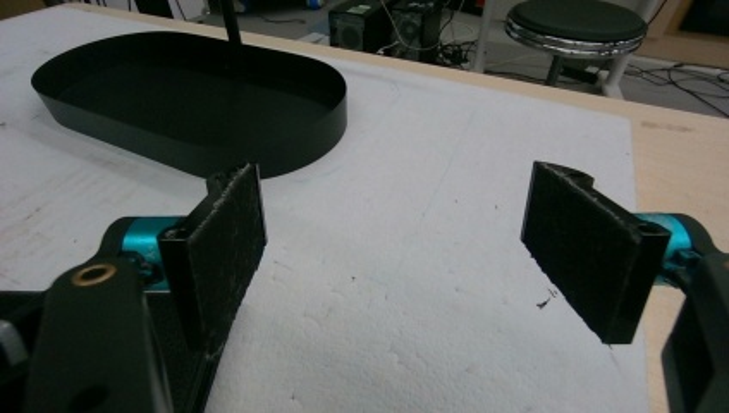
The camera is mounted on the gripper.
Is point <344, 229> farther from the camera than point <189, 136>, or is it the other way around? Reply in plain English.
My answer is point <189, 136>.
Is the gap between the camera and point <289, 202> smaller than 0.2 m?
No
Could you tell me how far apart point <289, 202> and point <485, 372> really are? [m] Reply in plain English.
approx 0.153 m
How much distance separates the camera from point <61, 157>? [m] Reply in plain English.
It's 0.288 m away.
